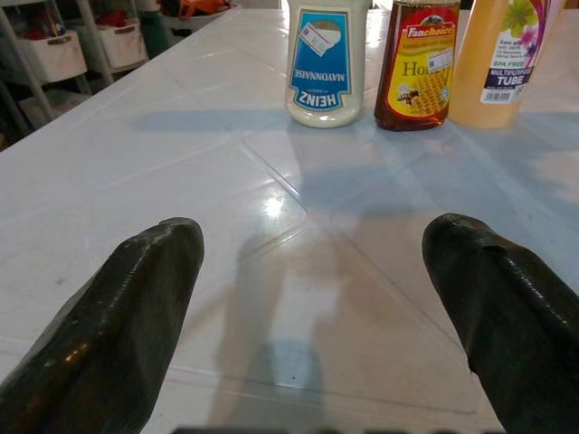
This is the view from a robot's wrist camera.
Would point (510,316) be more than 2 inches from the camera in this shot?
Answer: Yes
Need depth of point (158,358) from the camera. Reply in plain English.
Answer: It's roughly 2.9 inches from the lens.
Work out whether point (6,353) or point (451,419) is the more distant one. Reply in plain English.
Answer: Point (6,353), I'd say.
Give me the depth of point (375,300). Reply in plain English.
Answer: Estimated at 6.1 inches.
What depth would a depth sensor at the camera report for point (336,270)? Reply in plain English.
Answer: I'd say 6.7 inches.
How far does point (112,102) lie from the point of view of this shot? Reply in plain English.
Answer: Point (112,102) sits about 13.9 inches away.
